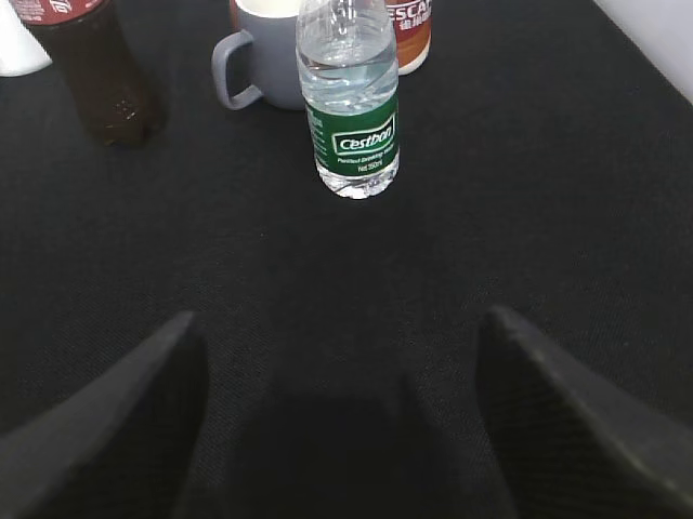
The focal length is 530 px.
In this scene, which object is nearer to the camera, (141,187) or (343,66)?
(343,66)

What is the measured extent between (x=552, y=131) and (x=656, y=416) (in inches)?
10.09

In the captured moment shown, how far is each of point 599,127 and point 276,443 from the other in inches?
9.54

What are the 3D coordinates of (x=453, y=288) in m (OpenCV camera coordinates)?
(0.050, 0.023, 0.254)

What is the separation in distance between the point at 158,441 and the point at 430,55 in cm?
32.5

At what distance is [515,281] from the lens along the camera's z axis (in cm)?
25.3

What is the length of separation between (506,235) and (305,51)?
0.432 ft

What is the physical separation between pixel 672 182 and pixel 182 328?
0.267m

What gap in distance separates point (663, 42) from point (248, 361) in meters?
0.323

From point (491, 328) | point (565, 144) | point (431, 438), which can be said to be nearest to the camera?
point (491, 328)

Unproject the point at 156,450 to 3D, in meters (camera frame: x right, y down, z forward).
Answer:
(-0.033, 0.036, 0.091)

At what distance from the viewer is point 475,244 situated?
0.267m

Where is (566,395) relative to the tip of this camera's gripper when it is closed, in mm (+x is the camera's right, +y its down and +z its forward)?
(35, -1, -39)

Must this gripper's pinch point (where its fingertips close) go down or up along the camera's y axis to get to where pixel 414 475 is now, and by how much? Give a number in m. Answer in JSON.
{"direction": "down", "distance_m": 0.067}

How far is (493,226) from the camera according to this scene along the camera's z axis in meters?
0.273

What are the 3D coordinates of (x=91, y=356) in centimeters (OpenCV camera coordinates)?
(-12.3, 5.6, 25.6)

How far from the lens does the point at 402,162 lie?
30.6 cm

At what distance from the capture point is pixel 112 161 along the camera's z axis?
336 millimetres

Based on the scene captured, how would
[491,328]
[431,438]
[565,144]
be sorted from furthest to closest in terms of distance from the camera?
[565,144] > [431,438] > [491,328]

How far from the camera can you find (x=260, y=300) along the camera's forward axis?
263 millimetres

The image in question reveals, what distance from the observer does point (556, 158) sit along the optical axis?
0.966ft

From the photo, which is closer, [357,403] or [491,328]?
[491,328]

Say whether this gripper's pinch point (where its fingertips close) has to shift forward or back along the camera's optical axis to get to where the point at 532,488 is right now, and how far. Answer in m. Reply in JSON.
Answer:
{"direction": "back", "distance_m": 0.027}

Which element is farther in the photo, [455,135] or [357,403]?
[455,135]

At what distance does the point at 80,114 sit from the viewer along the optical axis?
335 mm

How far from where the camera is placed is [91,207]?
0.314m

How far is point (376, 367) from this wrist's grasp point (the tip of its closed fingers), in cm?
12.0
